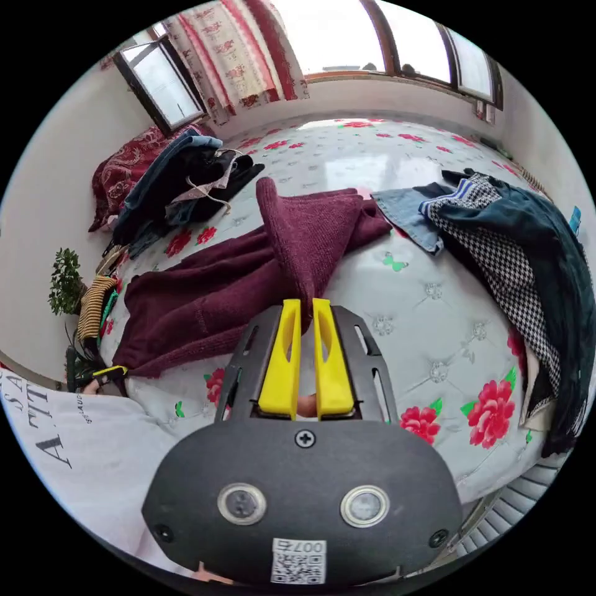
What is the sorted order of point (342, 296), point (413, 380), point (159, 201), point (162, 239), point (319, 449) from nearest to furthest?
point (319, 449), point (413, 380), point (342, 296), point (159, 201), point (162, 239)

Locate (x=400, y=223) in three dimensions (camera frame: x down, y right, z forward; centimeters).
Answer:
(-18.3, 23.1, 33.5)

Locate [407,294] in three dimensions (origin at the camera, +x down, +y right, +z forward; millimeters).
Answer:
(-16, 196, 280)

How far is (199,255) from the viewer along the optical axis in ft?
1.437

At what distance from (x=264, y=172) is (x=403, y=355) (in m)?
0.822

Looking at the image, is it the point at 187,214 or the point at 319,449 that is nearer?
the point at 319,449

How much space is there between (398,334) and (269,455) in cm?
27.9

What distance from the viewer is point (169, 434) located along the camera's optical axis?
0.900ft

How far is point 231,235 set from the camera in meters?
0.477

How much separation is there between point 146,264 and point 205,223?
368mm

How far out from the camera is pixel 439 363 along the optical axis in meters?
0.220

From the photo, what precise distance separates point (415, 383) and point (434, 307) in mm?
140

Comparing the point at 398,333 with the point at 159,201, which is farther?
the point at 159,201

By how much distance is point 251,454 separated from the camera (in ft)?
0.130

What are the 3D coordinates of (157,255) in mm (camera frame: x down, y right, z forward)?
(-211, -625, 596)

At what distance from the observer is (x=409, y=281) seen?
288mm

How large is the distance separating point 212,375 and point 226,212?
53.7 cm

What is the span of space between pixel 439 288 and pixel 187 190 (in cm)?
77.0

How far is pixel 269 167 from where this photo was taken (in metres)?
0.634

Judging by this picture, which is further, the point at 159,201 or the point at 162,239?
the point at 162,239

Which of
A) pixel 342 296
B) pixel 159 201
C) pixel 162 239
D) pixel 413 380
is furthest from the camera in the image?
pixel 162 239

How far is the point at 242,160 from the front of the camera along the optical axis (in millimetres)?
550

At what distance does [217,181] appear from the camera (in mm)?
482
